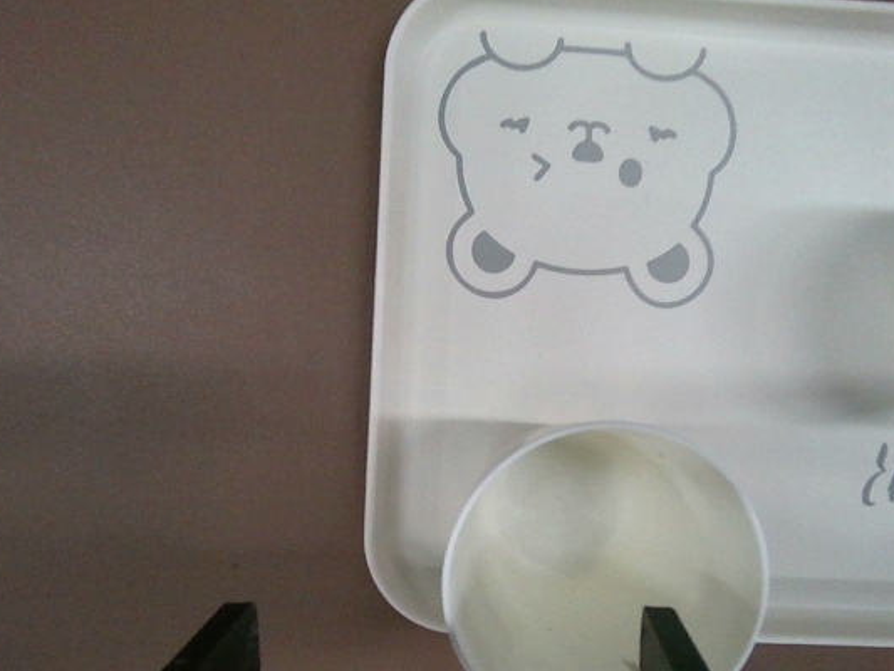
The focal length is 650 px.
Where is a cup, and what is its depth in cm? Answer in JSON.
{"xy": [602, 574], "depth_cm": 23.3}
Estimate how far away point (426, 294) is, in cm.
22.7
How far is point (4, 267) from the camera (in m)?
0.224
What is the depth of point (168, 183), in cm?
22.4
